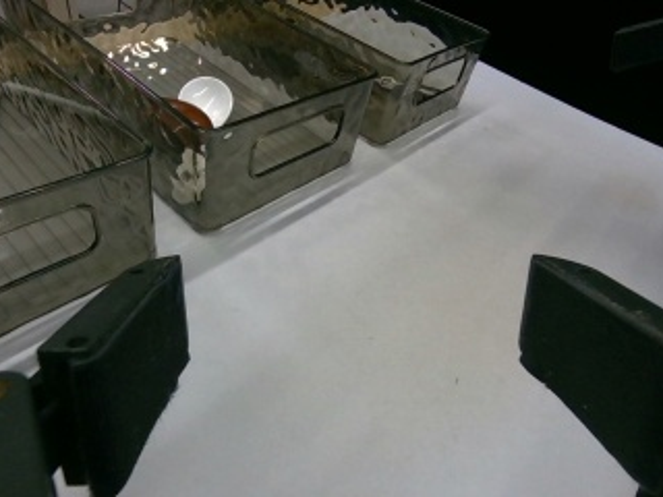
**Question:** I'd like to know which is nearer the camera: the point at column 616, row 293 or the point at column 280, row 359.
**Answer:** the point at column 616, row 293

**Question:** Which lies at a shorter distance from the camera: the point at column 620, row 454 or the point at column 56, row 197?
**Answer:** the point at column 620, row 454

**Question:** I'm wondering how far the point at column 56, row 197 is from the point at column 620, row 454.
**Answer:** around 20.2cm

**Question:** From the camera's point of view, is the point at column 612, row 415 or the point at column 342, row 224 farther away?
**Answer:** the point at column 342, row 224

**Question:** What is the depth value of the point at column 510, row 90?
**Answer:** around 54.1cm

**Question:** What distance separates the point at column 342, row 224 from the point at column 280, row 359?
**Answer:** around 11.6cm

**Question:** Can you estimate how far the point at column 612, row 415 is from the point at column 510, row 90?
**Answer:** around 54.2cm

